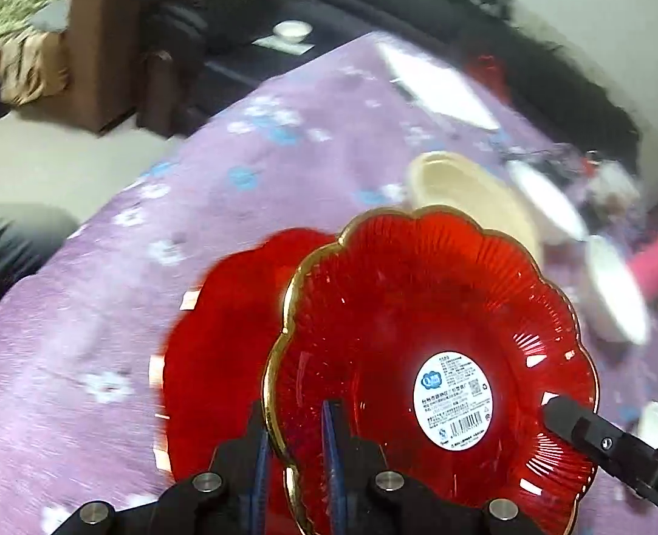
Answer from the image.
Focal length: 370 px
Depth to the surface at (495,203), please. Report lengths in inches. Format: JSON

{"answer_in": 14.0}

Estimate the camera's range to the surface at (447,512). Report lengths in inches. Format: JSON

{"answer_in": 2.7}

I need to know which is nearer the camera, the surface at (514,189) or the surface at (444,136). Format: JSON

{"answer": "surface at (514,189)"}

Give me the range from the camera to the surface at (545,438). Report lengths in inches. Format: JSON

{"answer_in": 6.1}

